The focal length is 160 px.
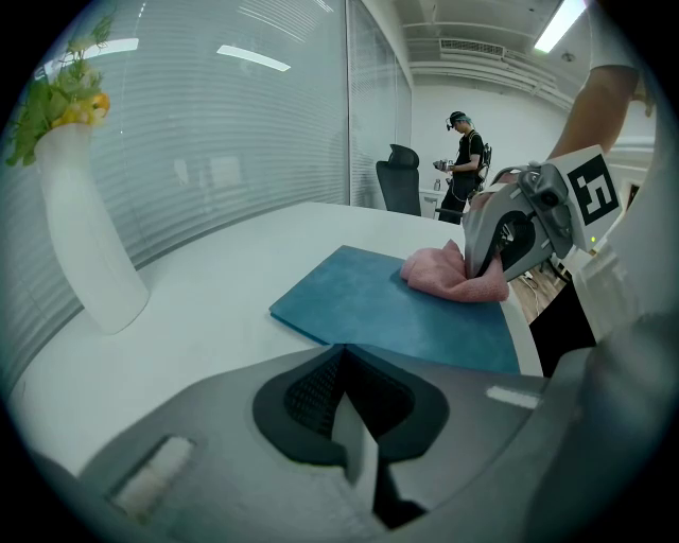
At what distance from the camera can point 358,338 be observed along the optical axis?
12.8 cm

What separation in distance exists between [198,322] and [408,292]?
0.229 metres

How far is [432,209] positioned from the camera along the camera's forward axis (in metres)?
1.779

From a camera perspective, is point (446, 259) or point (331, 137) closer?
point (446, 259)

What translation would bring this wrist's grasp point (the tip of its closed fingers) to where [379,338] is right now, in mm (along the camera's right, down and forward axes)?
(22, 3, 11)

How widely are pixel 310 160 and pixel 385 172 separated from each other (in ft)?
2.064

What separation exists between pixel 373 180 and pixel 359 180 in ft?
0.921

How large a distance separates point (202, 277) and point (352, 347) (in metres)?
0.243

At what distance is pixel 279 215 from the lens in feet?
1.506

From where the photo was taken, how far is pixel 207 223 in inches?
13.59

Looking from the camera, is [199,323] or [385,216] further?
[385,216]

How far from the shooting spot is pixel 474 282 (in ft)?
0.427

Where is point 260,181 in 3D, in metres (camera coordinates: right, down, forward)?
(-0.261, -0.280, 0.445)

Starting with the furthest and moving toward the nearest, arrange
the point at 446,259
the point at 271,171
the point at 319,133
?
1. the point at 319,133
2. the point at 271,171
3. the point at 446,259

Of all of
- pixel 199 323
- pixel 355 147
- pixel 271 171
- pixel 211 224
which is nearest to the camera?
pixel 199 323

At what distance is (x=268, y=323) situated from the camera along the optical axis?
13.9 centimetres

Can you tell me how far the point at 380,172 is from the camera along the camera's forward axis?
38.71 inches

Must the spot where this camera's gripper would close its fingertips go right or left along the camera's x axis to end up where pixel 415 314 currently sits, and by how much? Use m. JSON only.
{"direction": "right", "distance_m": 0.061}

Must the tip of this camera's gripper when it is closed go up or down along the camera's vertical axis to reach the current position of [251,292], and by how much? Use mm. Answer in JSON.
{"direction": "up", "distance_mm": 25}

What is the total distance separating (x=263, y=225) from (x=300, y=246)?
0.608 feet

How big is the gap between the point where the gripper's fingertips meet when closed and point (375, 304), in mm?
52

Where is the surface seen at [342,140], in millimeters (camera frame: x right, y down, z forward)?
(2, -683, 717)

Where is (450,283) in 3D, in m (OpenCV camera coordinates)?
(0.113, 0.016, 0.149)

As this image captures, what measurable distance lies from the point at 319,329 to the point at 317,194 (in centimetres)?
70.4

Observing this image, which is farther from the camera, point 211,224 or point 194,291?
point 211,224

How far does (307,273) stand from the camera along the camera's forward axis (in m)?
0.210

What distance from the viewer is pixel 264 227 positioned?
37.2 centimetres
